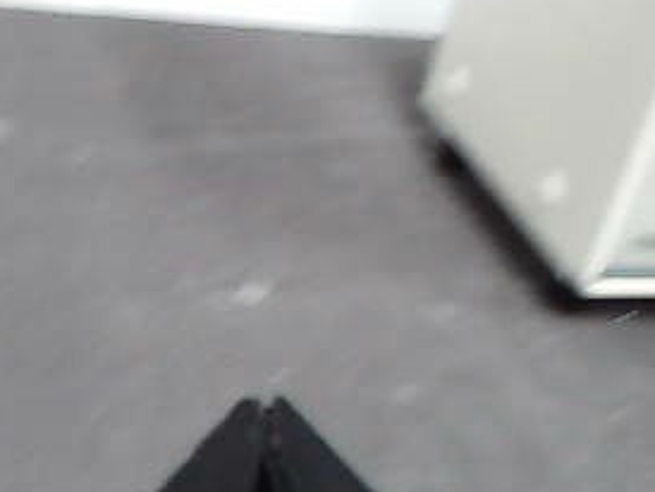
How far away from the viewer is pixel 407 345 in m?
0.491

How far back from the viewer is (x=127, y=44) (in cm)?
72.1

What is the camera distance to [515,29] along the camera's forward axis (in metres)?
0.569

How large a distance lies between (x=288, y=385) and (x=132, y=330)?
7.0 cm

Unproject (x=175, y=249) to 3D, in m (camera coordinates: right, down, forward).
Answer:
(-0.073, 0.002, 0.516)

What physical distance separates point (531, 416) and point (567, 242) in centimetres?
9.9

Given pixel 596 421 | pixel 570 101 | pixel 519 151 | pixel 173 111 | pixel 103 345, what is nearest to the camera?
pixel 103 345

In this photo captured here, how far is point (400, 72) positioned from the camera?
774mm

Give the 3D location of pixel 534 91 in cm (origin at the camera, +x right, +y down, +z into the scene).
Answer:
(10.4, -7.8, 55.2)

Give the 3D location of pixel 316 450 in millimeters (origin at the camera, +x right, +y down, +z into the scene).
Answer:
(-1, 22, 115)

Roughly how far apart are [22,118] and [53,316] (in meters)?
0.187

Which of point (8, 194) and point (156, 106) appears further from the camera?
point (156, 106)

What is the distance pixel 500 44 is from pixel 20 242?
0.272 metres

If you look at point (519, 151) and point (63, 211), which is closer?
point (63, 211)

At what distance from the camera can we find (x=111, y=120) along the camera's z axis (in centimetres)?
61.8

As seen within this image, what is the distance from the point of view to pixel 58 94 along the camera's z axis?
2.071ft

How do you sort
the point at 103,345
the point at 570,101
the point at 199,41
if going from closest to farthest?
the point at 103,345
the point at 570,101
the point at 199,41

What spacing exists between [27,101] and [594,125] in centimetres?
31.7

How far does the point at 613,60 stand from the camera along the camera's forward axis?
0.492 meters

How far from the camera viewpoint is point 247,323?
0.479 meters

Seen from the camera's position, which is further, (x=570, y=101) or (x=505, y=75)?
(x=505, y=75)

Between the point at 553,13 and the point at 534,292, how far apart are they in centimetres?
13.9

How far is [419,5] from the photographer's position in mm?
852
